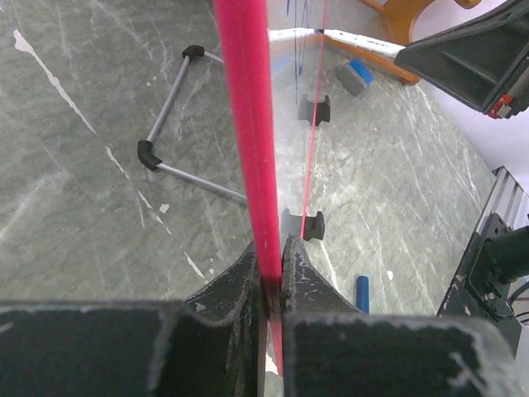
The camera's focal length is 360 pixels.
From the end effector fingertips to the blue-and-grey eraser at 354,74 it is 405 mm.
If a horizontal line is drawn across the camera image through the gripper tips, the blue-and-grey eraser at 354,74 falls above it.
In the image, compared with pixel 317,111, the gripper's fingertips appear lower.
